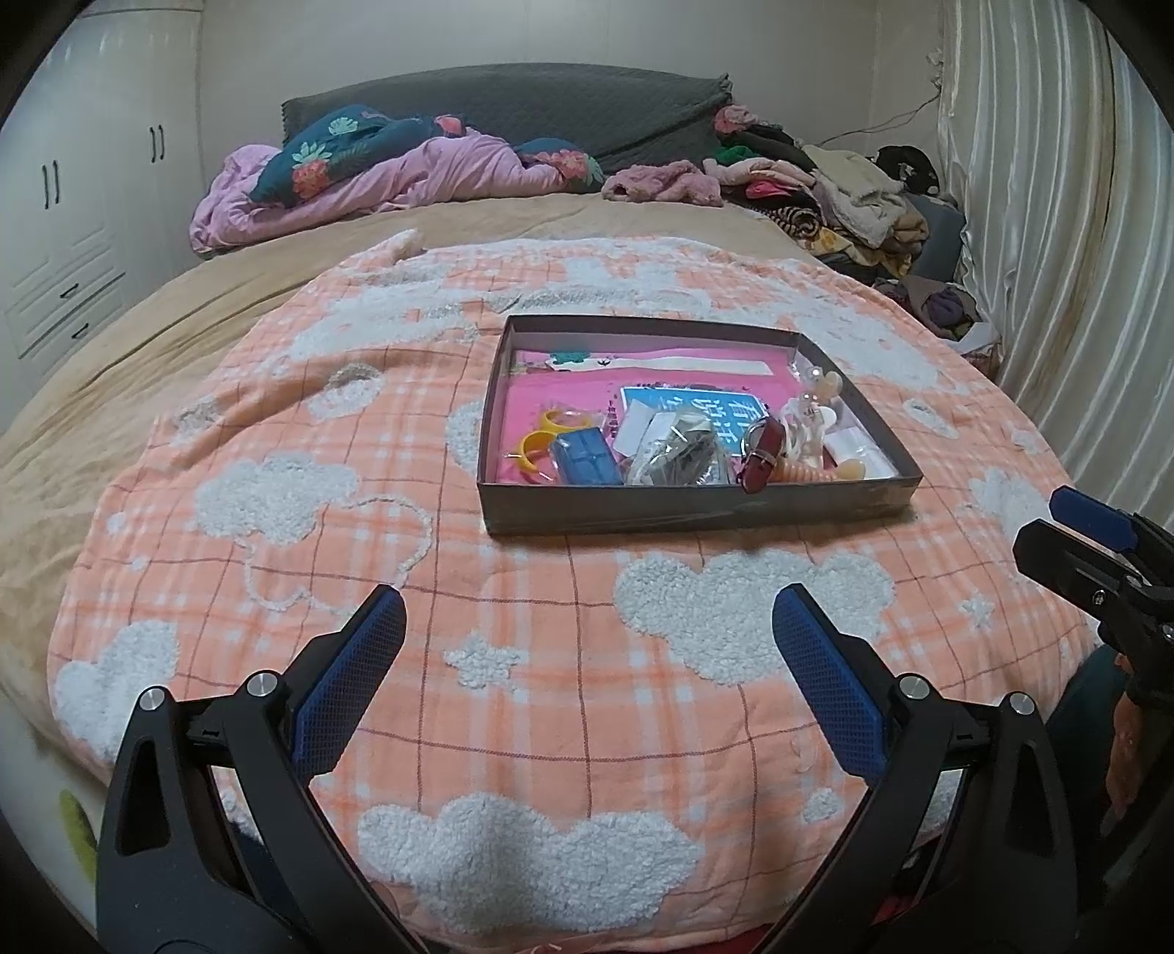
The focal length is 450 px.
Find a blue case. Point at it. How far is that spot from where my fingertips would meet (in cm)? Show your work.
Where the fingertips would meet: at (585, 585), depth: about 13.1 cm
Blue case: at (585, 458), depth: about 26.2 cm
Ahead = object depth - fingertip depth = 26.2 - 13.1 = 13.1 cm
Right of the fingertips: about 0.0 cm
Down from the fingertips: about -4.0 cm
Total distance = sqrt(ahead^2 + right^2 + down^2) = sqrt(13.1^2 + 0.0^2 + (-4.0)^2) = 13.7 cm
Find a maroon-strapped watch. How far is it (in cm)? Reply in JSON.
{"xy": [763, 458], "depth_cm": 24.6}
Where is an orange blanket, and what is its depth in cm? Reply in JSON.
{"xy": [513, 704], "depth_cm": 18.7}
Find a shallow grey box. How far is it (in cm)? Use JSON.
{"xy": [682, 505], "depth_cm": 24.9}
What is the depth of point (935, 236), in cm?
128.1
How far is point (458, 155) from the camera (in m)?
1.17
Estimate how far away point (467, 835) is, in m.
0.14
